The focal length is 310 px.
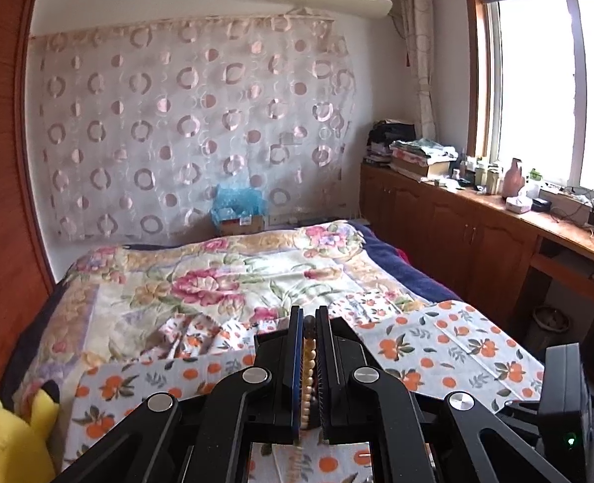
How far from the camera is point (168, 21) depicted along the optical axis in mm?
1490

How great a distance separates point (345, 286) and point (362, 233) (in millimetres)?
521

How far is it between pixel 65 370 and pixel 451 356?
0.873 meters

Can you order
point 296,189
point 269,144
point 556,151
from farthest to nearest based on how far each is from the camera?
point 296,189
point 269,144
point 556,151

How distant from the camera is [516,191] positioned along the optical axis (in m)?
1.307

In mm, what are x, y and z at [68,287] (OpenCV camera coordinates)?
(-933, 188, 982)

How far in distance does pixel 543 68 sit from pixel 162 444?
220.8cm

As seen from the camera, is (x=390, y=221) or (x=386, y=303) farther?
(x=390, y=221)

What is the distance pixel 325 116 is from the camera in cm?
208.3

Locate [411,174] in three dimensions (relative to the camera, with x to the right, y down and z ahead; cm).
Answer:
(74.4, -43.6, 186.3)

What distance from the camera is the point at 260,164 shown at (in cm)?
211.8

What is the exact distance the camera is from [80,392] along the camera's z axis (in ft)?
1.028

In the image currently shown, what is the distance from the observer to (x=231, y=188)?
2.110 m

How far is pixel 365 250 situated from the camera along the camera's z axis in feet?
4.651

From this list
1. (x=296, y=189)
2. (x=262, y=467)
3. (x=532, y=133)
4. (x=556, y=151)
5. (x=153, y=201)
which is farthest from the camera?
(x=296, y=189)

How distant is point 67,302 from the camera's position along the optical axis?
0.873 m

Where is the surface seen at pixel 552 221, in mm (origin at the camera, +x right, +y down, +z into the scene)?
(1227, -95, 1089)

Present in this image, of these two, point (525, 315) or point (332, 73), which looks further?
point (332, 73)

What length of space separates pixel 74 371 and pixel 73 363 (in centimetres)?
3.3

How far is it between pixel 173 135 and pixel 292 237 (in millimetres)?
1082

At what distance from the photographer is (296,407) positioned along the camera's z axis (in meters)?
0.073

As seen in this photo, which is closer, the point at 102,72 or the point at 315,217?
the point at 102,72

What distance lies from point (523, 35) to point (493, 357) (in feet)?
6.858
